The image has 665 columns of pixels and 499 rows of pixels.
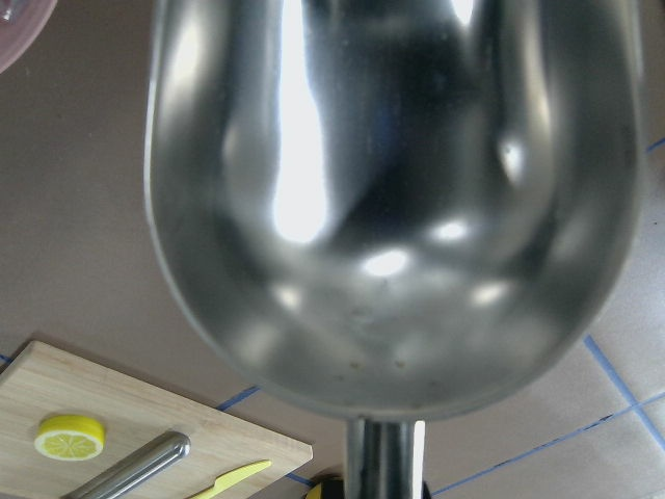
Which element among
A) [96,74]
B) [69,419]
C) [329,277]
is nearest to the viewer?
[329,277]

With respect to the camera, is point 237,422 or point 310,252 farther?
point 237,422

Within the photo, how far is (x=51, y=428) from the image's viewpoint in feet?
1.436

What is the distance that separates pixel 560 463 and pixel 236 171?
0.771m

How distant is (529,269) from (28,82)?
279 mm

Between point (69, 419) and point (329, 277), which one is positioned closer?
point (329, 277)

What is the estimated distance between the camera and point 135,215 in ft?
1.093

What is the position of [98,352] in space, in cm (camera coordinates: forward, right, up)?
(42.1, -20.7, -9.2)

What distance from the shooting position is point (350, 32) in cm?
12.9

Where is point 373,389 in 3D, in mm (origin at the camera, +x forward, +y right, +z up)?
(107, 9, -32)

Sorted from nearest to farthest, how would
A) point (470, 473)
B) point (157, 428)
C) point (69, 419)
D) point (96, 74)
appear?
point (96, 74)
point (69, 419)
point (157, 428)
point (470, 473)

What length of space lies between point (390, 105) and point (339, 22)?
2.6 cm

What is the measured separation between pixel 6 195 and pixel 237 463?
0.380 metres

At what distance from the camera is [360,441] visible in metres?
0.109

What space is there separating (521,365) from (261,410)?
425 mm

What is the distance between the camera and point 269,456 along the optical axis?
21.53 inches

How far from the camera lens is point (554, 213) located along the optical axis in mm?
135

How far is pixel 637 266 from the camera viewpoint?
0.438 m

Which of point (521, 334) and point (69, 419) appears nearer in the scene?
point (521, 334)

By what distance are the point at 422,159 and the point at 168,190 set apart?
0.067 metres

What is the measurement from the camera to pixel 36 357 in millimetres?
394

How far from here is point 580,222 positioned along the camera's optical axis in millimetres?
141

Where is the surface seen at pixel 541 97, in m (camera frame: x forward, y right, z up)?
(0.136, 0.059, 0.043)
